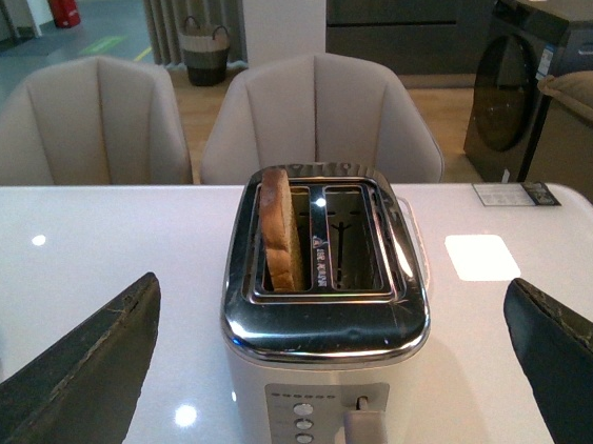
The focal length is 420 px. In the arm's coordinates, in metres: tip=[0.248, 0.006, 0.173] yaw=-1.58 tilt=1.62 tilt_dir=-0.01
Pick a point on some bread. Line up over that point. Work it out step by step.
Bread: at (279, 228)
Where the gripper would land: below the image
Offset right in the image ≈ -0.026 m
Offset up in the image ≈ 0.197 m
Image right, in the arm's axes = (cos(yaw), sin(yaw)) = (cos(-1.58), sin(-1.58)) = (-0.009, -1.000)
Image up, in the arm's axes = (-sin(yaw), cos(yaw)) = (1.000, -0.009)
Move = offset right × image right + offset up × image up = -0.026 × (-0.009, -1.000) + 0.197 × (1.000, -0.009) = (0.197, 0.024) m
New position = tip + move = (0.248, 0.006) + (0.197, 0.024) = (0.445, 0.030) m
Length of the move = √(0.197² + 0.024²) = 0.198 m
Lined up before moving (within 0.02 m)? 0.198 ≥ 0.02, so no
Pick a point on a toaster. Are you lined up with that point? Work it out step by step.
Toaster: at (323, 308)
Where the gripper would land: below the image
Offset right in the image ≈ 0.006 m
Offset up in the image ≈ 0.143 m
Image right, in the arm's axes = (cos(yaw), sin(yaw)) = (cos(-1.58), sin(-1.58)) = (-0.009, -1.000)
Image up, in the arm's axes = (-sin(yaw), cos(yaw)) = (1.000, -0.009)
Move = offset right × image right + offset up × image up = 0.006 × (-0.009, -1.000) + 0.143 × (1.000, -0.009) = (0.143, -0.007) m
New position = tip + move = (0.248, 0.006) + (0.143, -0.007) = (0.391, -0.001) m
Length of the move = √(0.143² + (-0.007)²) = 0.143 m
Lined up (within 0.02 m)? 0.143 ≥ 0.02, so no
